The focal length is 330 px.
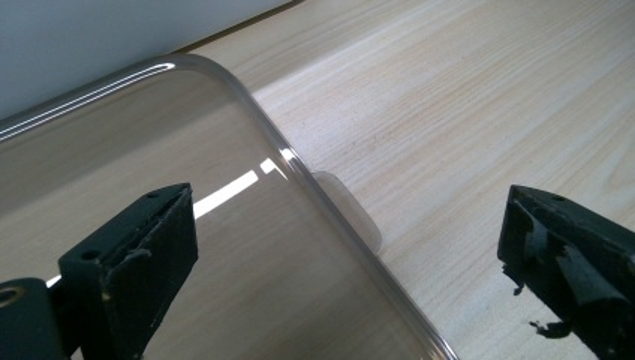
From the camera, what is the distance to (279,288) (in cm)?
12.8

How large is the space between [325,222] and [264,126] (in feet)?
0.184

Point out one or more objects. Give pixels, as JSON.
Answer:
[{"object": "clear lid", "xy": [315, 186]}]

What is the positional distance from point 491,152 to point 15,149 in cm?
22.4

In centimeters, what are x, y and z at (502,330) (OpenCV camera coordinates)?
(7.3, 5.9, 12.7)

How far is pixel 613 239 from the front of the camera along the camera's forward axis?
6.0 centimetres

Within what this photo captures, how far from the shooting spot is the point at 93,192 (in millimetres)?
139

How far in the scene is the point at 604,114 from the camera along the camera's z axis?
0.580 feet

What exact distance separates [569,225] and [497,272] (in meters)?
0.079

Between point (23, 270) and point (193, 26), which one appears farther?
point (193, 26)

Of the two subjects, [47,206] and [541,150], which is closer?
[47,206]

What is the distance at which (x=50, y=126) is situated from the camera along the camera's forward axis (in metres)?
0.151

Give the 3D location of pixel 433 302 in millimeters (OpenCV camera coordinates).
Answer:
(47, 49, 130)

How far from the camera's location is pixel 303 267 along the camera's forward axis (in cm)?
13.2

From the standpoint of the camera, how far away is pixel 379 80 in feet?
0.578

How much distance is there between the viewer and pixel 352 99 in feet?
0.556

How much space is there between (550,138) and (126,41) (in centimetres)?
21.4
